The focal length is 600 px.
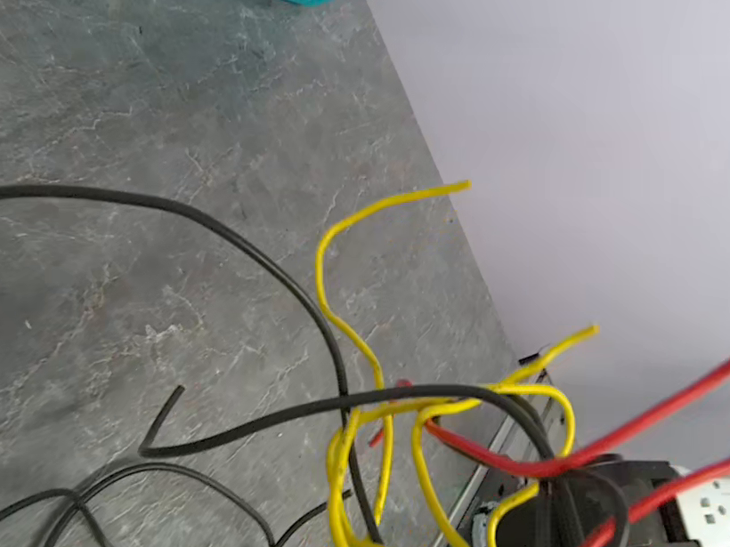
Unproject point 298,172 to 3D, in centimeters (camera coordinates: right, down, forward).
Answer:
(-4.7, -6.8, 44.5)

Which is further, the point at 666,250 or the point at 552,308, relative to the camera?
the point at 552,308

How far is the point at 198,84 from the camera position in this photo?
389 mm

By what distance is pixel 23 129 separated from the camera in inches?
10.93

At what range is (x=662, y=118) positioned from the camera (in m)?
0.63

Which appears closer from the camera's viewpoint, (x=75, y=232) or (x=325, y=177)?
(x=75, y=232)

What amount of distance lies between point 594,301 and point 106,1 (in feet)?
1.86

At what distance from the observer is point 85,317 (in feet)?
0.88

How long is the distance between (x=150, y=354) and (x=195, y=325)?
3.3cm

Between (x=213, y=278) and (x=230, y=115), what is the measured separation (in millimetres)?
120

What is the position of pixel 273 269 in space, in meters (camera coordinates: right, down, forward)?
(-0.054, -0.001, 0.366)

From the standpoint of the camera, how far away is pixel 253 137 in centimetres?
41.5

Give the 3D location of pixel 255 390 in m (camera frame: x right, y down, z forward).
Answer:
(-0.059, 0.060, 0.333)

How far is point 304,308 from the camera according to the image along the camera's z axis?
38.8cm

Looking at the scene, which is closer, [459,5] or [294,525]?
[294,525]

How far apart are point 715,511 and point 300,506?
281mm

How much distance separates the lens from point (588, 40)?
0.65 m

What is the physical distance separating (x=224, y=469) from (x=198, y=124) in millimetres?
193

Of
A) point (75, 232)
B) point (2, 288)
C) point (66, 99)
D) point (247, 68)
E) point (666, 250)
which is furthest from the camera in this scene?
point (666, 250)

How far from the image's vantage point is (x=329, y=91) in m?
0.53

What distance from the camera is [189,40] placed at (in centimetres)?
39.7

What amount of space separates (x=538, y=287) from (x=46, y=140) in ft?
1.85

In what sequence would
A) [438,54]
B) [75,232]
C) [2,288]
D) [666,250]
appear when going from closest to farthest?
[2,288] → [75,232] → [666,250] → [438,54]
